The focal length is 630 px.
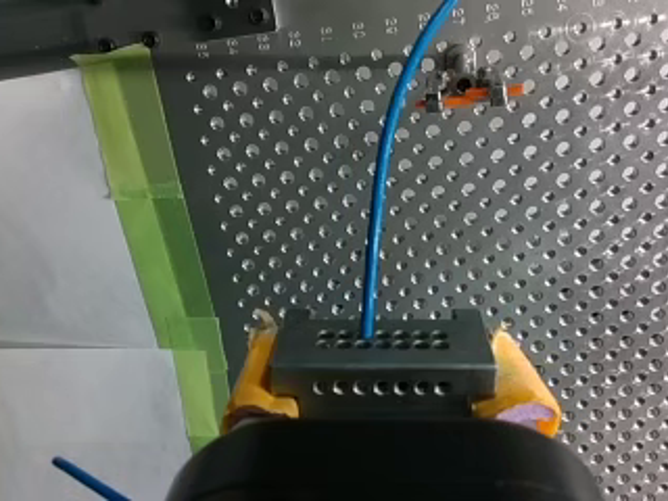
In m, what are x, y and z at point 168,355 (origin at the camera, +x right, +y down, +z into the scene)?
(-0.128, 0.082, 0.494)

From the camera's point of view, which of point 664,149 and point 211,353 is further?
point 211,353

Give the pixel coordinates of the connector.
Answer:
[376,347]

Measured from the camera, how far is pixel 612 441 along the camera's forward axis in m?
0.460

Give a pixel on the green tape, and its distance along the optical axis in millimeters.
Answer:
(151, 209), 451 millimeters

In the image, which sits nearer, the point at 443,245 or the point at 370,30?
the point at 370,30

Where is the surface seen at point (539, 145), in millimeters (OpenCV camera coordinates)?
(130, -67, 392)

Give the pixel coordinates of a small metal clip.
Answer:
(460, 92)

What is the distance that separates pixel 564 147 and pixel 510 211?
53 mm

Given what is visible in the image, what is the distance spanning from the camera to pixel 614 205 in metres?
0.397

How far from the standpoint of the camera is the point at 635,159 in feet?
1.265

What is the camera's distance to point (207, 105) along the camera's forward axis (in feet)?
1.371

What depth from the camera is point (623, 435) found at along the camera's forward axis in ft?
1.510

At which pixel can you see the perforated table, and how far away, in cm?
[658, 259], 40.8 cm

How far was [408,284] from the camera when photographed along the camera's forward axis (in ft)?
1.445

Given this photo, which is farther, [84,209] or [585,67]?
[84,209]

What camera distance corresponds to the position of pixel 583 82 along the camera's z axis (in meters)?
0.375

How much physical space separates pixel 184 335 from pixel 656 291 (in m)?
0.341

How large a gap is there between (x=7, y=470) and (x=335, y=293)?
1.201 ft

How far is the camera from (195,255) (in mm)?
459

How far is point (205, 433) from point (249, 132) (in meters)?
0.250
